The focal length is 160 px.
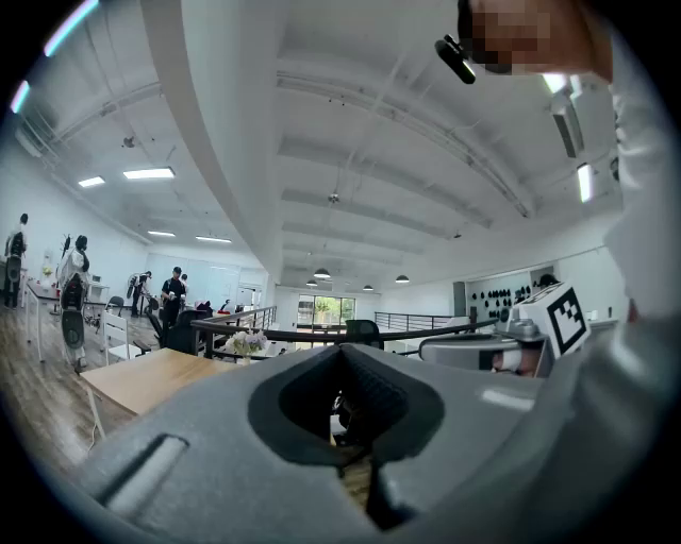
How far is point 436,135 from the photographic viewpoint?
5.499 ft

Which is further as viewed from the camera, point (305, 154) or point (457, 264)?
point (457, 264)

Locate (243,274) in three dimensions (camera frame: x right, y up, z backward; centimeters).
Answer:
(-364.1, -19.3, -549.3)

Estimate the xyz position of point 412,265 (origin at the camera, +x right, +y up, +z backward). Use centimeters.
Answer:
(303.0, 18.8, -642.5)

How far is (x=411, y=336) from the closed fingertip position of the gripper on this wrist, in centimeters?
186.2

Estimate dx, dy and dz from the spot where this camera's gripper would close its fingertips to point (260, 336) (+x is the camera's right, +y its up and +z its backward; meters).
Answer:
(-0.525, -0.379, -0.821)

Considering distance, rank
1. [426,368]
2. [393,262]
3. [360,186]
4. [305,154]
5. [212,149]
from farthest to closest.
[393,262] > [360,186] > [305,154] > [212,149] > [426,368]

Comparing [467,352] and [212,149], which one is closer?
[467,352]

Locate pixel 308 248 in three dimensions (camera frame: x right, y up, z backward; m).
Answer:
(-1.249, 0.835, -6.116)

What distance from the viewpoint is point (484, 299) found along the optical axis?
515.4 cm

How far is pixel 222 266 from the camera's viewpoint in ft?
16.13

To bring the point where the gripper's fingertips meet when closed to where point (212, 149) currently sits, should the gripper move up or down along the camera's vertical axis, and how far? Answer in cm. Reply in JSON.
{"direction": "up", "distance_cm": 86.1}

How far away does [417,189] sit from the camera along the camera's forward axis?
2971 mm

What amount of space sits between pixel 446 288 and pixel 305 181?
6.21 metres

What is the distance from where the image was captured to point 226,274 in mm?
4972

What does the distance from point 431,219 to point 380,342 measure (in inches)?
174.55

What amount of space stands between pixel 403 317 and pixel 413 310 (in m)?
0.48

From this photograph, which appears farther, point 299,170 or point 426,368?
point 299,170

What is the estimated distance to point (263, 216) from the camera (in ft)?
8.62

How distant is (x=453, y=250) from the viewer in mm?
5272

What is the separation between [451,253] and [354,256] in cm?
376.1

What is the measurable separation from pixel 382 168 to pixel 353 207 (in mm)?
1456

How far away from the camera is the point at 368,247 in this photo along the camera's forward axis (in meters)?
5.95

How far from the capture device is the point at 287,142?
2.21 m

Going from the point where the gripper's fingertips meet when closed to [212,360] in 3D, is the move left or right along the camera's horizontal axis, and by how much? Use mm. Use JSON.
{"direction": "left", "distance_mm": 992}

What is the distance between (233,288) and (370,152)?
5.72 m

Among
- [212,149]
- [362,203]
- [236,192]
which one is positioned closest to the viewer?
[212,149]
